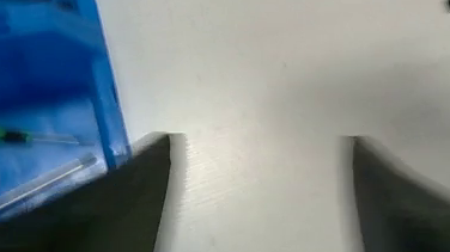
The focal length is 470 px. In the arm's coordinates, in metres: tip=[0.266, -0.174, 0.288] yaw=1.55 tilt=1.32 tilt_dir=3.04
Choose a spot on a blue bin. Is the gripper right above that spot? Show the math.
Blue bin: at (13, 63)
Going straight down, the gripper lands at: (175, 242)
Offset right in the image: about -0.140 m
Offset up in the image: about 0.121 m
Image right, in the arm's axes = (cos(yaw), sin(yaw)) = (cos(1.55), sin(1.55)) = (0.021, 1.000)
Image up, in the arm's axes = (-sin(yaw), cos(yaw)) = (-1.000, 0.021)
Move = offset right * image right + offset up * image up = -0.140 * (0.021, 1.000) + 0.121 * (-1.000, 0.021) = (-0.124, -0.137) m
Goal = tip + move = (0.266, -0.174) + (-0.124, -0.137) = (0.142, -0.311) m
Length of the move = sqrt((-0.124)^2 + (-0.137)^2) = 0.185 m
Lined up (within 0.02 m)? 0.185 >= 0.02, so no
